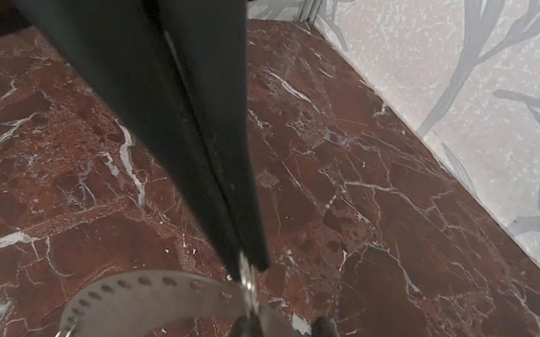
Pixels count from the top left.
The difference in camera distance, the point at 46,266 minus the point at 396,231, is -0.154 metres.
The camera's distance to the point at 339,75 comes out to 0.717 metres.
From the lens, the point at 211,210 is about 0.089 metres away.
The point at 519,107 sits 0.550 metres from the camera.
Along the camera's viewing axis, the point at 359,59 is 0.776 metres out.
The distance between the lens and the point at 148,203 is 0.407 metres.
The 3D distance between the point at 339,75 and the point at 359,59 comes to 0.092 metres.
